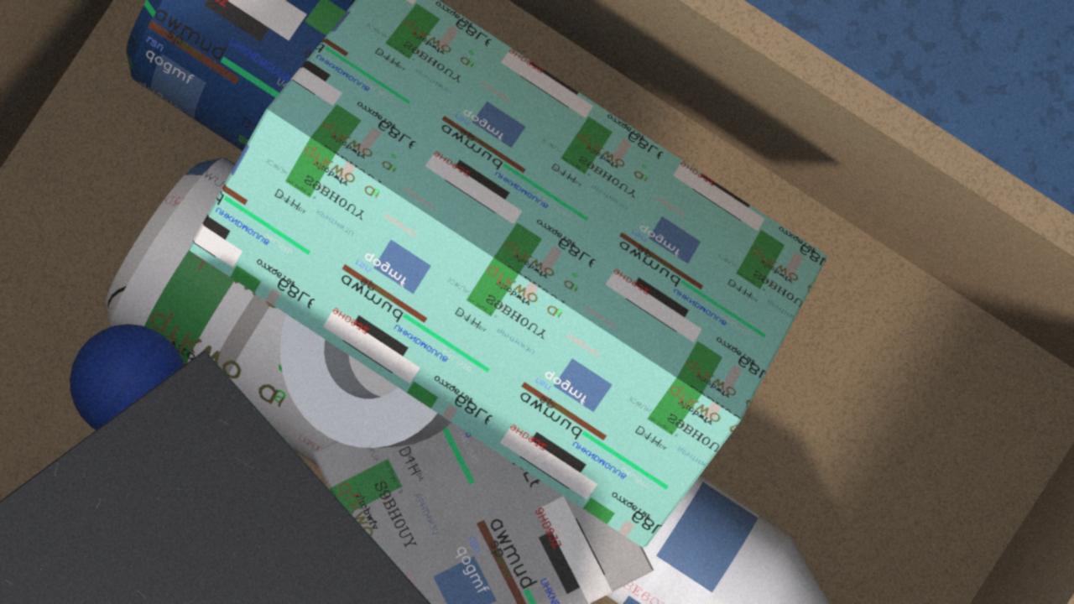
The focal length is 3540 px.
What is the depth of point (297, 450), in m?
1.231
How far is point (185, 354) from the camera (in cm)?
121.9
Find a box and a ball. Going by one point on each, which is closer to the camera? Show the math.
Box: pixel (511, 257), depth ~ 106.5 cm
Ball: pixel (119, 370), depth ~ 119.1 cm
Depths: 106.5 < 119.1
Closer to the camera: box
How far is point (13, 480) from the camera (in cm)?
127.4
